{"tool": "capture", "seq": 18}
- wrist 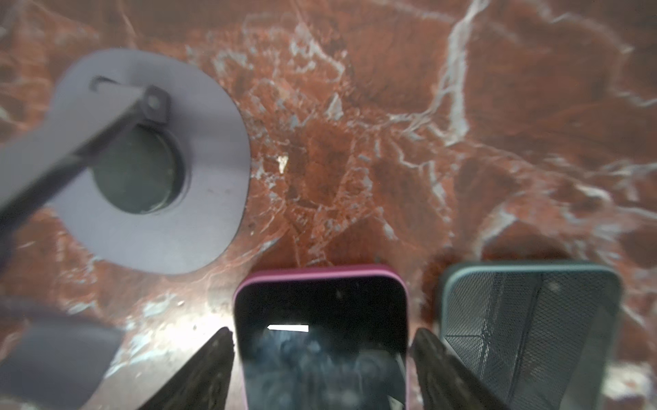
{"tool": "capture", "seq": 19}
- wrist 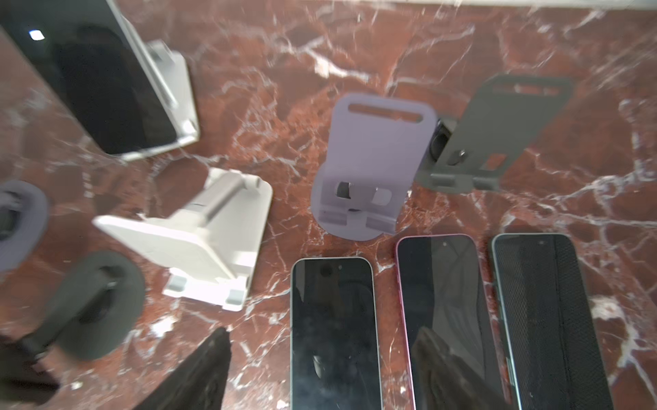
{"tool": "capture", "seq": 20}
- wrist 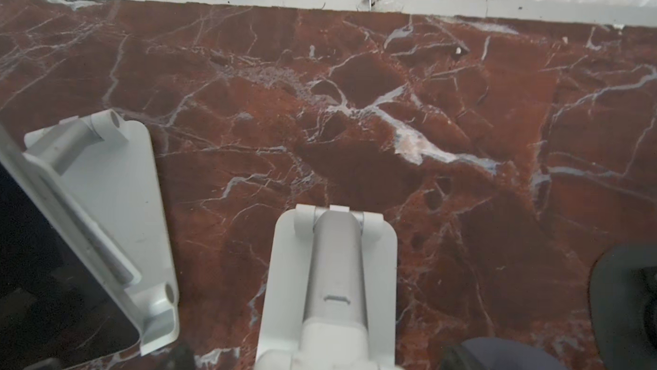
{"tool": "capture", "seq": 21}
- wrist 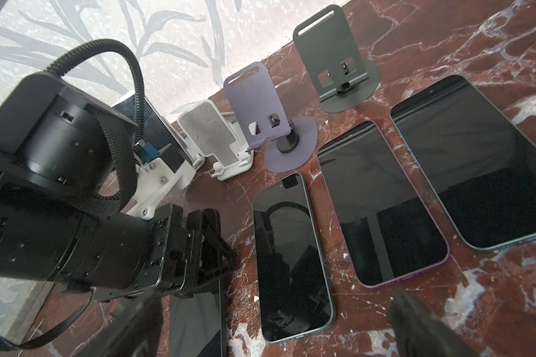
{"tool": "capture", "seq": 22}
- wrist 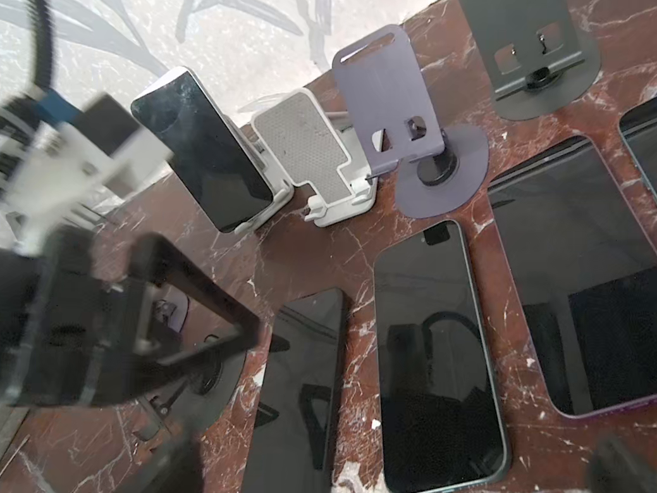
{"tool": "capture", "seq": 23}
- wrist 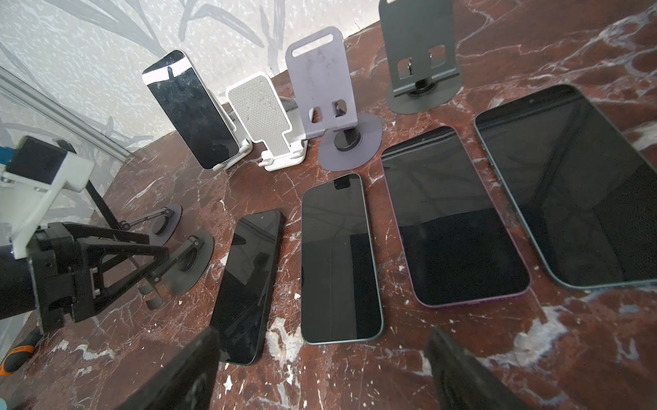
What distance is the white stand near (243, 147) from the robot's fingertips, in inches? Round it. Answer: 13 in.
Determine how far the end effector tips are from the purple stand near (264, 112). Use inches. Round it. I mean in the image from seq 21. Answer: 9 in.
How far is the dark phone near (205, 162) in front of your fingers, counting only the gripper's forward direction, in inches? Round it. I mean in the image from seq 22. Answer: 13 in.
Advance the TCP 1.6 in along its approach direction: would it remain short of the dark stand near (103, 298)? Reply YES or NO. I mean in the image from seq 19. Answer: YES.
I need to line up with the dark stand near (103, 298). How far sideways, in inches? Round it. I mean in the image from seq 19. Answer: Left: 7 in.
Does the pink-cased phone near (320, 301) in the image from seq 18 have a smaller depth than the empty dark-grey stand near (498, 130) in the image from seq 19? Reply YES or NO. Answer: YES.
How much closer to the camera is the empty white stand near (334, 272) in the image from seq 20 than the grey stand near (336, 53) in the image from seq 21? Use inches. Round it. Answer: 6 in.
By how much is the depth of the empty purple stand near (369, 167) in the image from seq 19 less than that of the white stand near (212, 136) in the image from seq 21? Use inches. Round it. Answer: 8 in.
